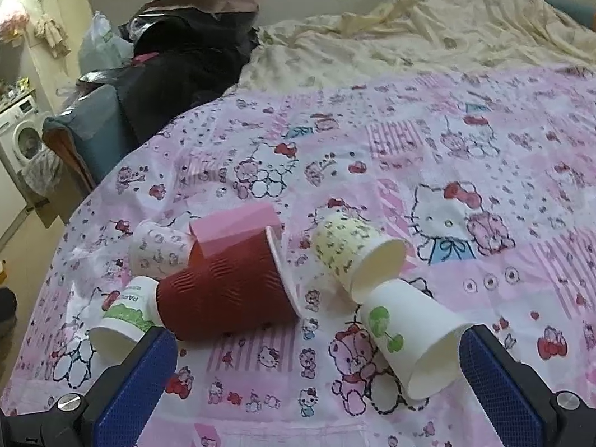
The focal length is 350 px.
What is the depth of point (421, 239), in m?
0.362
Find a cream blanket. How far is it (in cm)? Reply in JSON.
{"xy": [470, 21], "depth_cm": 106.1}
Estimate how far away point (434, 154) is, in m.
0.472
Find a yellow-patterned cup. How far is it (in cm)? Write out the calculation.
Location: (361, 256)
Edge pixels: (331, 271), (379, 231)
Size in pixels = √((379 − 331)² + (271 − 231)²) = 62 px
Physical size ≈ 5.5 cm
Distance from the camera = focal length × physical size ÷ size in pixels = 350 × 5.5 ÷ 62 = 31.0 cm
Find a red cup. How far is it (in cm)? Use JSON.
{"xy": [240, 289], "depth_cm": 27.2}
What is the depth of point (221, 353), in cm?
29.9
